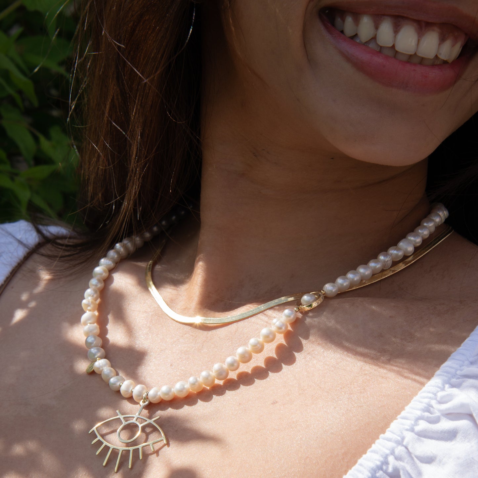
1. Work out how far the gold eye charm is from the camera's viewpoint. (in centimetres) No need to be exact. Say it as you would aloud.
Thirty-three centimetres.
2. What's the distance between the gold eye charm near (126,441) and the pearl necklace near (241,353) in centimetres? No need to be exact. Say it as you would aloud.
Six centimetres.
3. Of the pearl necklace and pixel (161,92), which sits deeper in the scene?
Pixel (161,92).
